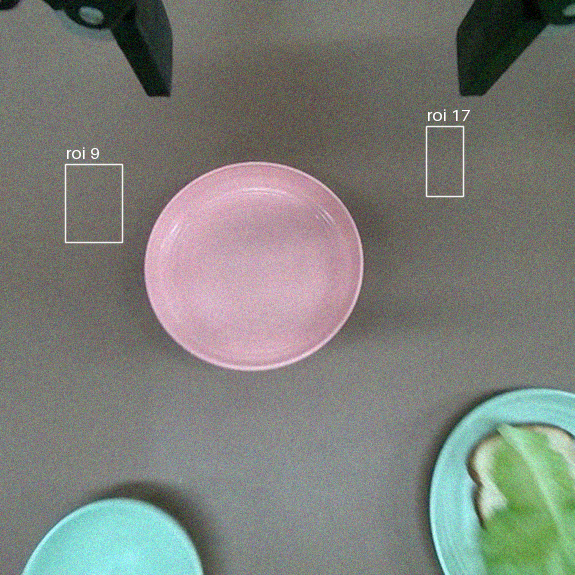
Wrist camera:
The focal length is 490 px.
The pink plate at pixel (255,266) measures 0.197 m across.
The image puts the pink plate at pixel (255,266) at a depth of 0.458 m.
